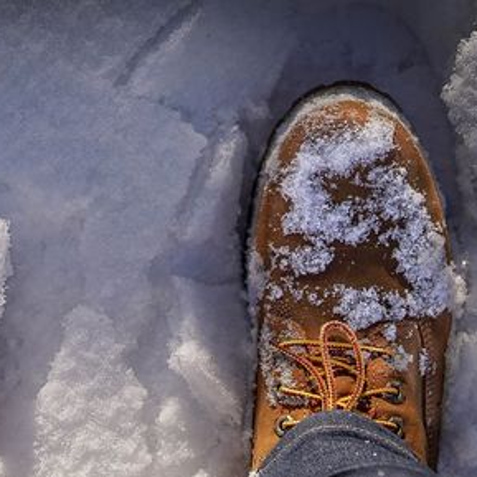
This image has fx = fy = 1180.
**Question:** Width of the tan leather boot at x=349, y=271 please.
[A] 155 mm [B] 109 mm [C] 54 mm [D] 76 mm
**Answer:** [B]

